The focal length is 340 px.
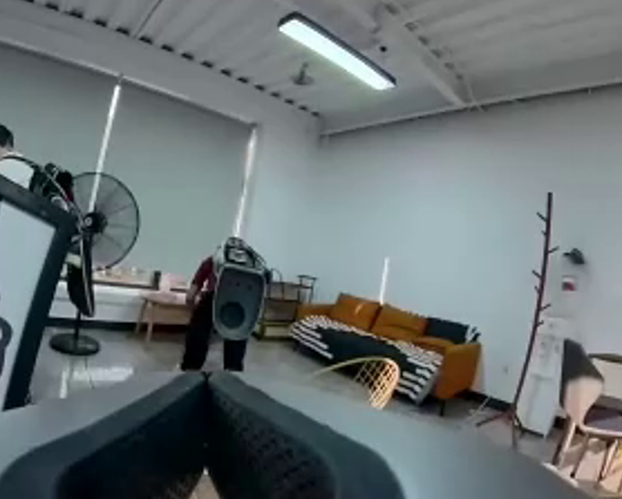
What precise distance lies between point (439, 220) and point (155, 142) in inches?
128.81

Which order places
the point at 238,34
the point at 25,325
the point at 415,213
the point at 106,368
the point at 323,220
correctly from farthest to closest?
the point at 323,220 → the point at 415,213 → the point at 238,34 → the point at 106,368 → the point at 25,325

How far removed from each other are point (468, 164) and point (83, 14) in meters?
4.28

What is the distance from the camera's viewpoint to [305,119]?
4.76 metres

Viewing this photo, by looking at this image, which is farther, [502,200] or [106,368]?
[502,200]

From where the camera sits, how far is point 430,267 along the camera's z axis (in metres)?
3.75

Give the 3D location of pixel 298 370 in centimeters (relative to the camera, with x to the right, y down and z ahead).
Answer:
(-8.8, 118.1, 332.5)

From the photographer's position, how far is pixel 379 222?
4277mm

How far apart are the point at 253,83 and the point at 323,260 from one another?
2.50 m

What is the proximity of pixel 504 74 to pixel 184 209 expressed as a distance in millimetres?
3698

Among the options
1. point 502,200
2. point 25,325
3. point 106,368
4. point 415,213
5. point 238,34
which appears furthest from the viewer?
point 415,213

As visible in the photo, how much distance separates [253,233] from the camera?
4.34 m

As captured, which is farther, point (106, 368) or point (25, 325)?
point (106, 368)

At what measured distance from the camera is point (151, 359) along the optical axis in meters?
2.67

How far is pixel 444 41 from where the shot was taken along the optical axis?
2720 millimetres

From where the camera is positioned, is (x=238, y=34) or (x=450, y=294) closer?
(x=238, y=34)

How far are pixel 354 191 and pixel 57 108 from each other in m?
3.74

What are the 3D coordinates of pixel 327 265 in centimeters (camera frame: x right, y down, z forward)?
(22.9, 21.1, 470.1)

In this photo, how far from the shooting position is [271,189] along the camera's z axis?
14.688 ft

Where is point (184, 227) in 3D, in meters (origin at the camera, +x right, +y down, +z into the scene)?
(-1.470, -0.253, 3.801)

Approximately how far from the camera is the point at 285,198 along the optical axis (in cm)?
462.9

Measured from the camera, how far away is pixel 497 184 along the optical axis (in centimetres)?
333.5

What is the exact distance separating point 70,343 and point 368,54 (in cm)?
380.0
